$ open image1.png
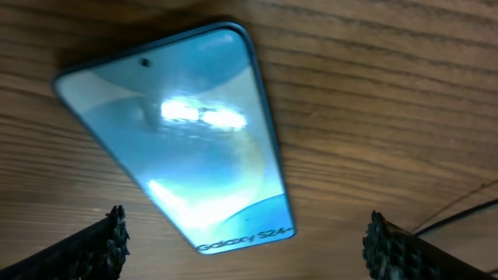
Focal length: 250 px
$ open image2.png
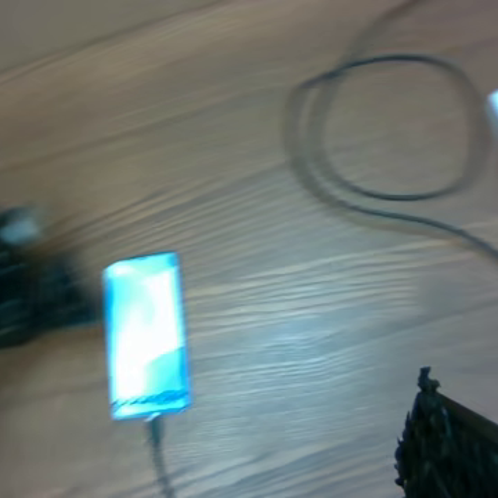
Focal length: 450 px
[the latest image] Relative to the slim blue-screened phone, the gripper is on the right.
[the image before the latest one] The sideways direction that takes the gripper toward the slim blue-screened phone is left.
